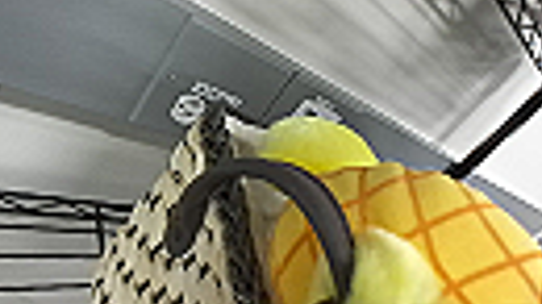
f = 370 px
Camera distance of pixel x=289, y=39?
43 cm

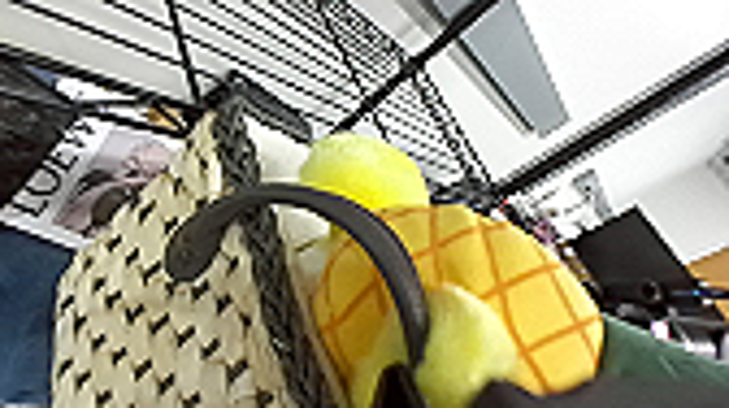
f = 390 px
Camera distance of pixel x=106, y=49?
56 cm

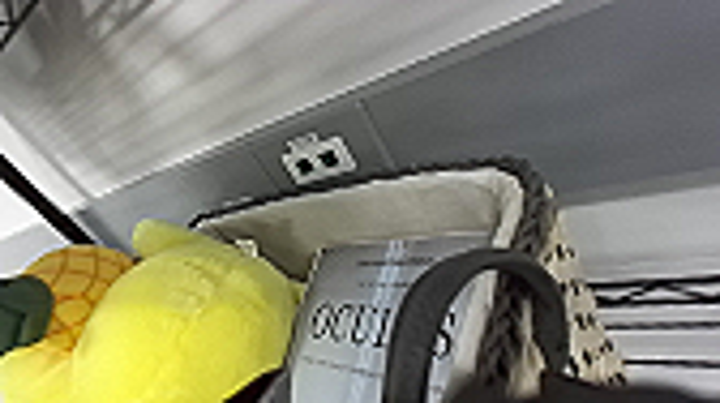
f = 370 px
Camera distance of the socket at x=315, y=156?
34 cm

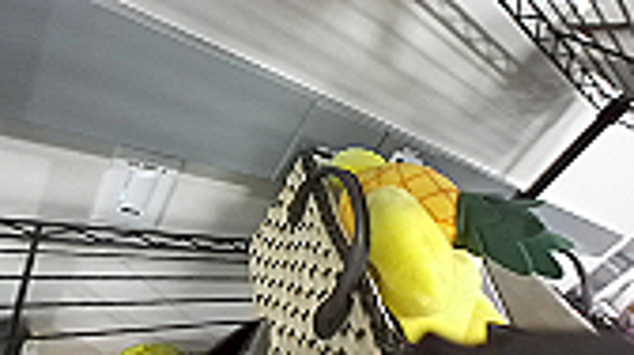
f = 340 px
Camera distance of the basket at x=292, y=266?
37 cm

